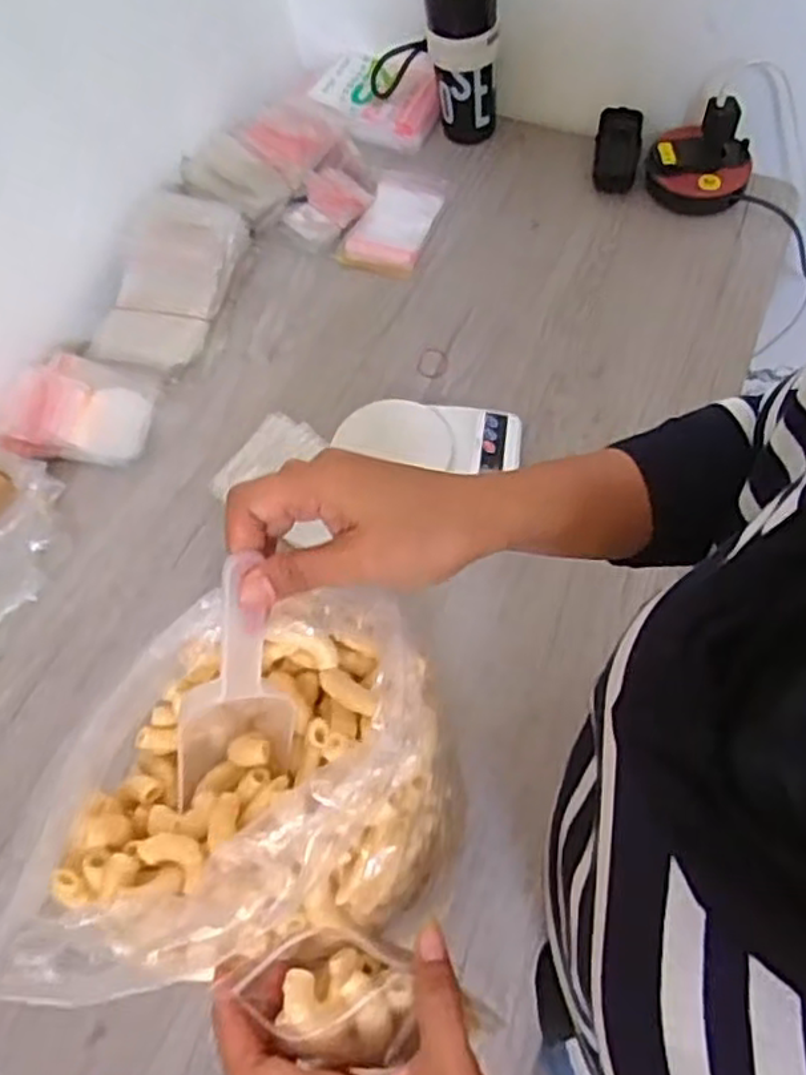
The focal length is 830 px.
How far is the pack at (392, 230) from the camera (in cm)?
98.0
